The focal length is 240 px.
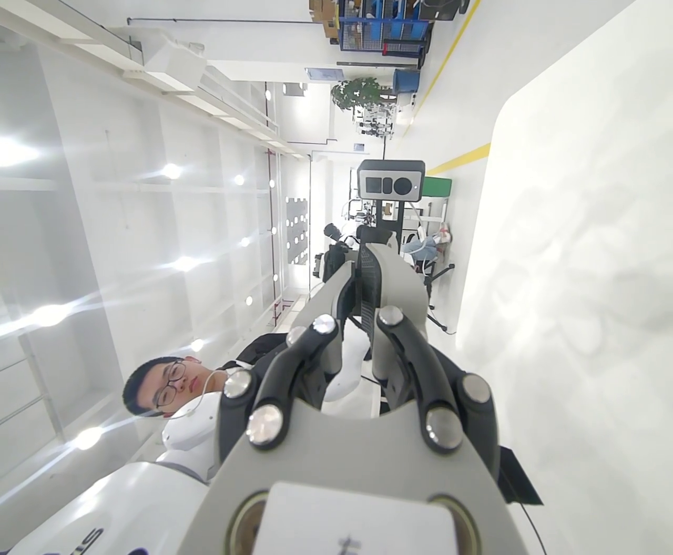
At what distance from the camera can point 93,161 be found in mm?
3345

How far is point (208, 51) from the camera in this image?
12.885ft

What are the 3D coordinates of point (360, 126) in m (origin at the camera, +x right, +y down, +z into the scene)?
(0.113, -3.637, 6.388)

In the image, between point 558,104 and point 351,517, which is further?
point 558,104

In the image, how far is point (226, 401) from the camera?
6.6cm

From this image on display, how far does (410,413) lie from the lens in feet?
0.201

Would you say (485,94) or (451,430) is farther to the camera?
(485,94)

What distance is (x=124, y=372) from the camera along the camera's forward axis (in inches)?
147.98

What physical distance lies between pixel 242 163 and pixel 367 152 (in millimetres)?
3434

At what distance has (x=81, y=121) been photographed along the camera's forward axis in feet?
10.509

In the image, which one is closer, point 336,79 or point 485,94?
point 485,94

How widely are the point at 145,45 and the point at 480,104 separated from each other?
4704 millimetres

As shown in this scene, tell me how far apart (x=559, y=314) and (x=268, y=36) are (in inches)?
216.57

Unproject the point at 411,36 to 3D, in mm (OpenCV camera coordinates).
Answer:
(918, -3726, 3903)

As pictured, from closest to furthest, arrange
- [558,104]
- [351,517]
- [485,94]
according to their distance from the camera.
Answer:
[351,517] < [558,104] < [485,94]

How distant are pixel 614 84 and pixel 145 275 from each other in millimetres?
5399

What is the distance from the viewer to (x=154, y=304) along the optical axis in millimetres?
4147

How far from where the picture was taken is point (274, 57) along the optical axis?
3980 millimetres

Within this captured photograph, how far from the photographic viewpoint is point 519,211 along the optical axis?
39.8cm

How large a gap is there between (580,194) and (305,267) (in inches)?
288.33

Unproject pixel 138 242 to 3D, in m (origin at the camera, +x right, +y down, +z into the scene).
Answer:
(-3.620, -0.284, 3.877)

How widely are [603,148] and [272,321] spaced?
7.541 meters

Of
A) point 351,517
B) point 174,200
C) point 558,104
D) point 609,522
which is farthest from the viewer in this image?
point 174,200
